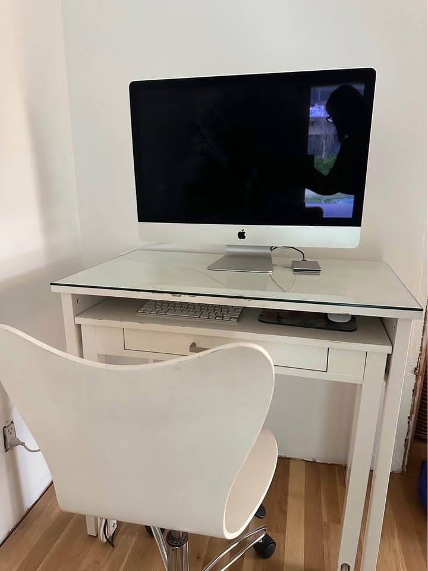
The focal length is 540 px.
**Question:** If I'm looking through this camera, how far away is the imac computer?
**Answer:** Relative to the camera, the imac computer sits at a depth of 4.7 ft.

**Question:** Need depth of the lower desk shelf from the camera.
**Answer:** Relative to the camera, the lower desk shelf sits at a depth of 4.5 ft.

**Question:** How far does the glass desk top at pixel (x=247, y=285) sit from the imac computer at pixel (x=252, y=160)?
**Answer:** The segment joining the imac computer at pixel (x=252, y=160) and the glass desk top at pixel (x=247, y=285) has a length of 1.1 ft.

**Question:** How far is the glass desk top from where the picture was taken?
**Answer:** Seen from the camera, the glass desk top lies at a depth of 4.4 ft.

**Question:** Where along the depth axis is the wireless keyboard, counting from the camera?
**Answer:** The wireless keyboard appears at a camera distance of 4.6 ft.

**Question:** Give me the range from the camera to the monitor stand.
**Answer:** The image puts the monitor stand at a depth of 5.1 ft.

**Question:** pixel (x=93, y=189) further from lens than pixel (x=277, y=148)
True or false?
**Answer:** true

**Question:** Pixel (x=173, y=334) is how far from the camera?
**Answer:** The depth at pixel (x=173, y=334) is 4.5 ft.

